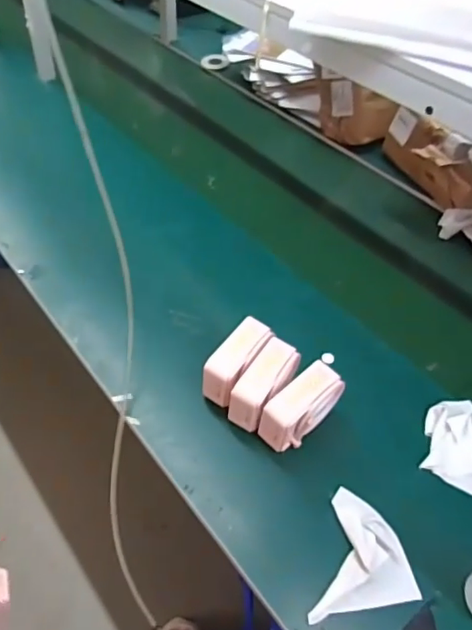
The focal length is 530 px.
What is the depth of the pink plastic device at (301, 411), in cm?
80.6
